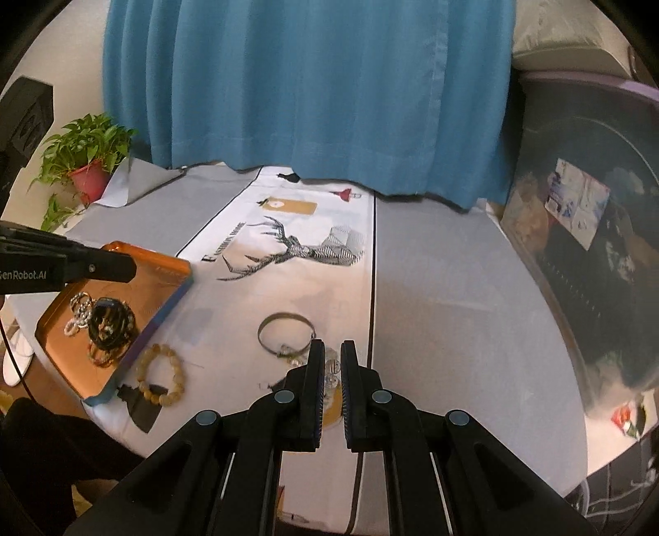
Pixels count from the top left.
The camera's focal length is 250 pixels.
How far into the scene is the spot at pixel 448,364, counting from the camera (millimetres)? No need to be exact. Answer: around 262 millimetres
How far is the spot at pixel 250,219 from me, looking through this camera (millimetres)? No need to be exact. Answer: around 463 millimetres
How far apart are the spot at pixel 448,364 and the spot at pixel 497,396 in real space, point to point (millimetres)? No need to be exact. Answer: around 78 millimetres
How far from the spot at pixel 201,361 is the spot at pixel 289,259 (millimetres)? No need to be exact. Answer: around 202 millimetres
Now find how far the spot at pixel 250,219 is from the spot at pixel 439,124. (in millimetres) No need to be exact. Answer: around 457 millimetres
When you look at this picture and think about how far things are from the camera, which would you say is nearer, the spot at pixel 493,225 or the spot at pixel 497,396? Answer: the spot at pixel 497,396
